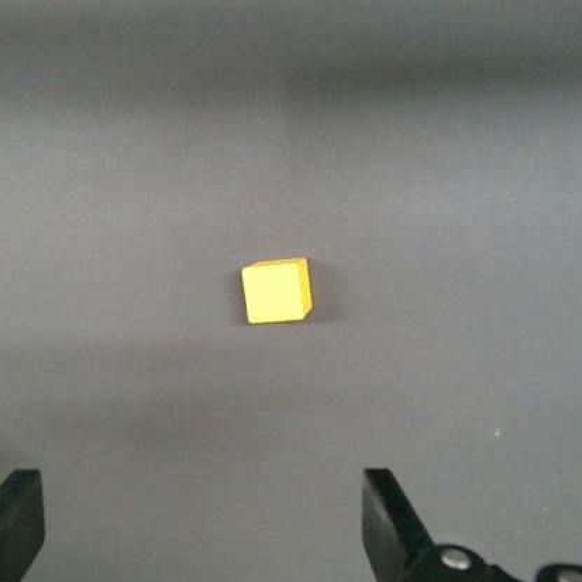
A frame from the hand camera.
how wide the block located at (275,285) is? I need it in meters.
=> 0.056 meters
